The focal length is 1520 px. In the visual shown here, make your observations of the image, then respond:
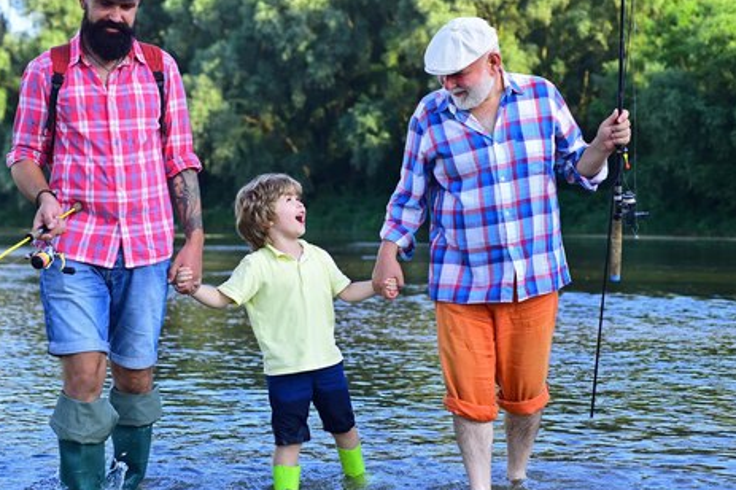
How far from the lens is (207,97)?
54.7 m

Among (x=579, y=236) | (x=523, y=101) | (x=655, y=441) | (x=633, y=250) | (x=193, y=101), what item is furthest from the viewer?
(x=193, y=101)

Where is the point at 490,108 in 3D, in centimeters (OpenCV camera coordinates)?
(50, -56, 620)

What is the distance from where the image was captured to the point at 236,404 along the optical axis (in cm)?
913

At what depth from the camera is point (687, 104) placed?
1795 inches

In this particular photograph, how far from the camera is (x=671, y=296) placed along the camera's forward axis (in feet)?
60.9

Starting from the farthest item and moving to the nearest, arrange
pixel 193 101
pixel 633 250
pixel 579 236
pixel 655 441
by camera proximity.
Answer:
pixel 193 101 > pixel 579 236 > pixel 633 250 > pixel 655 441

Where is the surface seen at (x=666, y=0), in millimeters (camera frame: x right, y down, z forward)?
(10171, -8305, 51471)

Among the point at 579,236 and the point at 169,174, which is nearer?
the point at 169,174

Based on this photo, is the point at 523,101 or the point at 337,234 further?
the point at 337,234

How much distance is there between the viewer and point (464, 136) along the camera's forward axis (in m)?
6.15

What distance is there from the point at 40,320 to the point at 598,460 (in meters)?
9.69

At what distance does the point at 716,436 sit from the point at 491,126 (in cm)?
242

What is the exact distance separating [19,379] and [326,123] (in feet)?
165

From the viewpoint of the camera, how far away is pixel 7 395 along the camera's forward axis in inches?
382

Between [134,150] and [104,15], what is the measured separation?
54cm

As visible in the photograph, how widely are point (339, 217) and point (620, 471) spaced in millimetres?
52021

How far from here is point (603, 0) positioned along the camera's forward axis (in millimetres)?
53010

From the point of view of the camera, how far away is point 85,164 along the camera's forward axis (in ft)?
19.6

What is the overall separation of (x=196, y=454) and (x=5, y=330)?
762cm

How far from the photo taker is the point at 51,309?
5.85 meters

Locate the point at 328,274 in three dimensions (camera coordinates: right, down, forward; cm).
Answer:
(-17, 13, 661)

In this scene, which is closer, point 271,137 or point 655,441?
point 655,441
